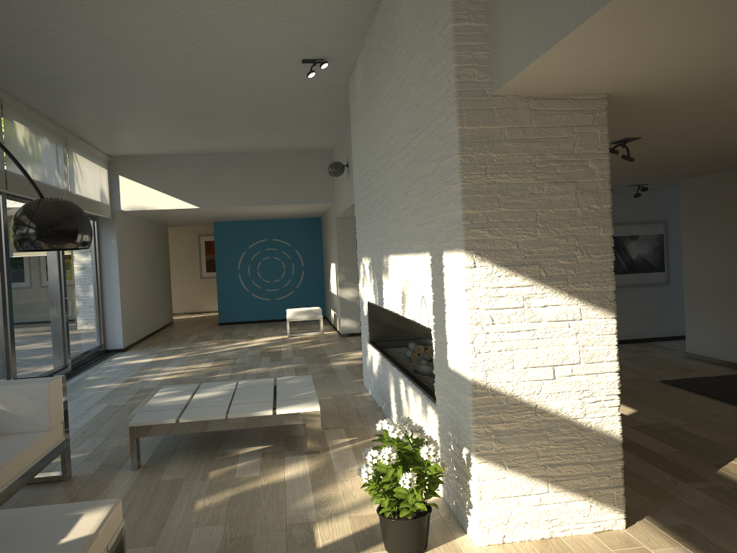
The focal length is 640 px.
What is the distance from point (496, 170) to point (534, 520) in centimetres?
155

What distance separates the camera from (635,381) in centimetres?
593

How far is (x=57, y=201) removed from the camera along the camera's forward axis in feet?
7.74

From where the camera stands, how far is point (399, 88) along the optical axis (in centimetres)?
394

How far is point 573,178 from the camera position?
9.26 feet

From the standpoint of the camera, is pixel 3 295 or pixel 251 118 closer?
pixel 3 295

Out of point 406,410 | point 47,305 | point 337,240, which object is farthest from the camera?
point 337,240

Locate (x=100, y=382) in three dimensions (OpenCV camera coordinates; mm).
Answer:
(-3081, 1314, 7333)

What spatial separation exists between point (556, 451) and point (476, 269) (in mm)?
886

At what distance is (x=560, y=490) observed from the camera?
9.25 feet

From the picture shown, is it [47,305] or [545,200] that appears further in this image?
[47,305]

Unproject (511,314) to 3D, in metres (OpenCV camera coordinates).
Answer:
(0.62, 0.20, 2.78)

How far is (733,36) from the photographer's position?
2126mm

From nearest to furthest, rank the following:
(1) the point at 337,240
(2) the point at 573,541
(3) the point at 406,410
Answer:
(2) the point at 573,541, (3) the point at 406,410, (1) the point at 337,240

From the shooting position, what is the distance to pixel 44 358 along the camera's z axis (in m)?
7.27

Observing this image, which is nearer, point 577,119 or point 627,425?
point 577,119

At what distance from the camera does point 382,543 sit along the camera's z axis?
9.35 feet

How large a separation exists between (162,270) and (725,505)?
12.3 meters

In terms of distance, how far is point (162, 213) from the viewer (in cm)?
1077

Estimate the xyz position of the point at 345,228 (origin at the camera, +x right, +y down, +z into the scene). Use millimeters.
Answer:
(-382, -648, 10426)

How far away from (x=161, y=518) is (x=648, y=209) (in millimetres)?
7129

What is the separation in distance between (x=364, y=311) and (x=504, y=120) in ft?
11.7

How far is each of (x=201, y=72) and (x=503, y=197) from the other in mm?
4014
